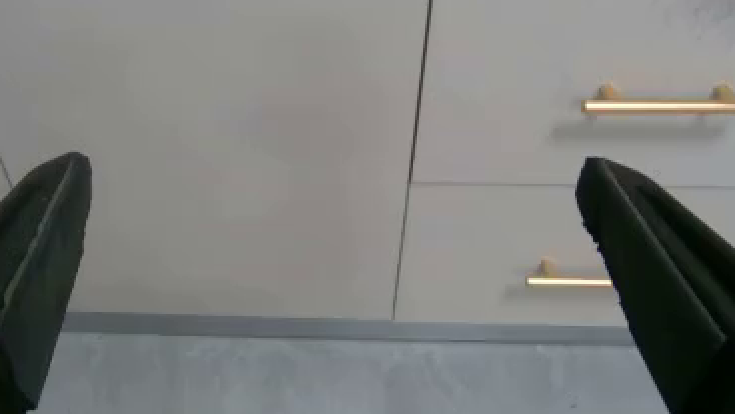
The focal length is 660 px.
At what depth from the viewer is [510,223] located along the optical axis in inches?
30.24

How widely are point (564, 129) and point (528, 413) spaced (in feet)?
1.15

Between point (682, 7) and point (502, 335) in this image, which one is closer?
point (682, 7)

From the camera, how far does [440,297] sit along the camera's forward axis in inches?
33.92

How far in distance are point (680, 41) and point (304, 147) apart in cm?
35.4

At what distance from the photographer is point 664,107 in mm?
643

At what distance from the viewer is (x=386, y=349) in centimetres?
85.3

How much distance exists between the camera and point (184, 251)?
0.76 metres

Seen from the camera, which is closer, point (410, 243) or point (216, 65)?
point (216, 65)

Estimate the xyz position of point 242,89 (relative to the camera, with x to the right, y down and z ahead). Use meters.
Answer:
(-0.118, -0.111, 0.600)

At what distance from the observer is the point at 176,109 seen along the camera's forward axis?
1.991 ft

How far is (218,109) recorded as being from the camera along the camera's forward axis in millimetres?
611

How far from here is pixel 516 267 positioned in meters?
0.83

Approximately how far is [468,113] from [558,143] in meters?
0.11

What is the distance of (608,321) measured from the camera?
3.045ft

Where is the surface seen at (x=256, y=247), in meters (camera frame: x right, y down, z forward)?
(-0.132, 0.047, 0.764)

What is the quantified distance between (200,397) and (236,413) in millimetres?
50

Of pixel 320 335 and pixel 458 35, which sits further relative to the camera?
pixel 320 335

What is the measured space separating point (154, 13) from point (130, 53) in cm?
5.0

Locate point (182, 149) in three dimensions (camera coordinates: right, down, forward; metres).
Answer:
(-0.188, -0.059, 0.644)

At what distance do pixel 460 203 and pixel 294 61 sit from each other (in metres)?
0.26
